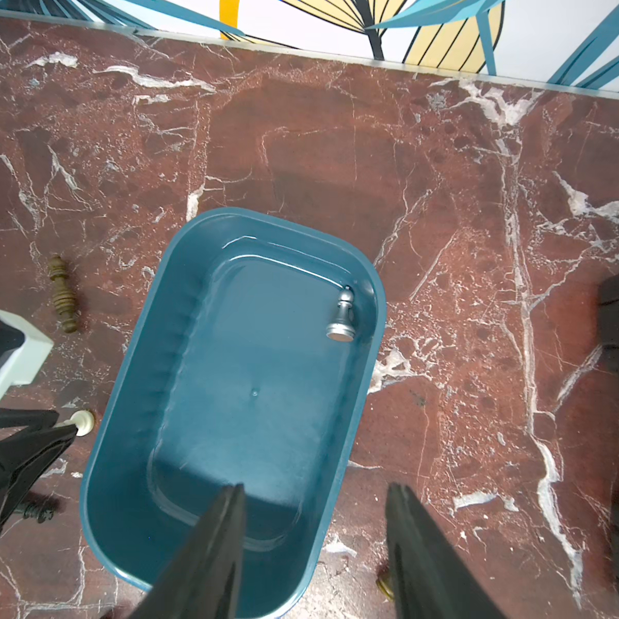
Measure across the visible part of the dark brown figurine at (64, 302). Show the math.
Actual size: about 6.9 cm
Edge pixels: (53, 256), (72, 332)
Size in the image = sqrt((72 - 53)^2 + (332 - 256)^2) = 78 px
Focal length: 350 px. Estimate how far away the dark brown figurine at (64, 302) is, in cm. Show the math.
Depth = focal length * actual size / size in the image = 350 * 6.9 / 78 = 31.0 cm
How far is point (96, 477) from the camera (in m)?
0.244
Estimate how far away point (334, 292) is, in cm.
30.1
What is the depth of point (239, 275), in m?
0.310
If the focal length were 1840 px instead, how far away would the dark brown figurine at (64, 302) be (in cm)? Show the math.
Depth = focal length * actual size / size in the image = 1840 * 6.9 / 78 = 162.8 cm
